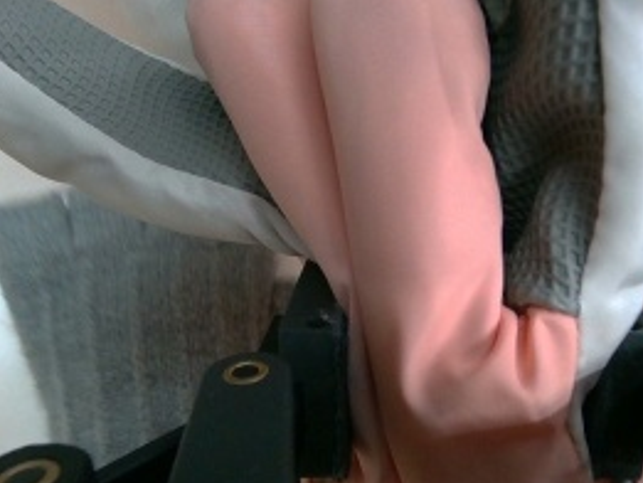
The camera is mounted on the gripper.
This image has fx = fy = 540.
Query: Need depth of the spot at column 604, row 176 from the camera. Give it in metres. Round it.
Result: 0.06
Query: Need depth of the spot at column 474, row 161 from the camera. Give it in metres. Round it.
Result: 0.07
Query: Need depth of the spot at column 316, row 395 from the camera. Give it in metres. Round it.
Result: 0.08
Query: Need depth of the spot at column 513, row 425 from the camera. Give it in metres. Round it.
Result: 0.07
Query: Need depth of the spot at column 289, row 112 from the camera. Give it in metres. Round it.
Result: 0.08
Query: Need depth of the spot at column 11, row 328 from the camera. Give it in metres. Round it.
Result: 0.20
